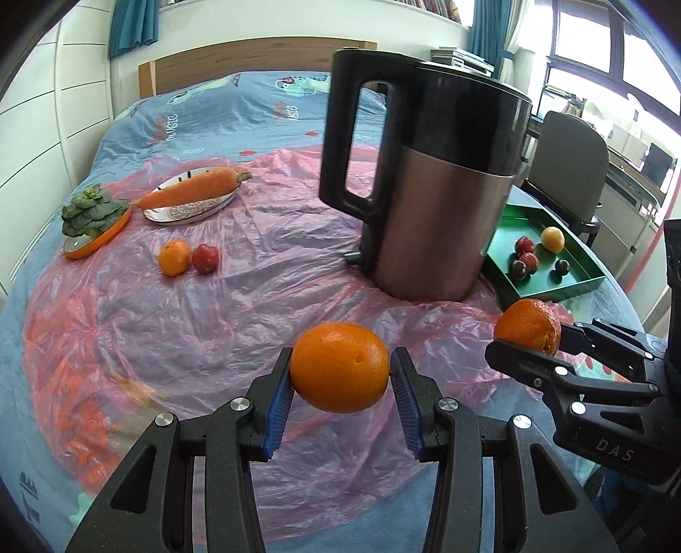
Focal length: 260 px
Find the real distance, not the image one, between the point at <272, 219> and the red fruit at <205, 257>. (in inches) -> about 4.3in
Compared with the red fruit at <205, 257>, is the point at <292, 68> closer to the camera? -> no
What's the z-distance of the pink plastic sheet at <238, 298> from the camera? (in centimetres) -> about 25.3cm
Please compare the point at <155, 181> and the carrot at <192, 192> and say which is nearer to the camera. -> the carrot at <192, 192>
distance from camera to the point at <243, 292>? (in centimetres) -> about 25.9cm
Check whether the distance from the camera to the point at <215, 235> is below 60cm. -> yes
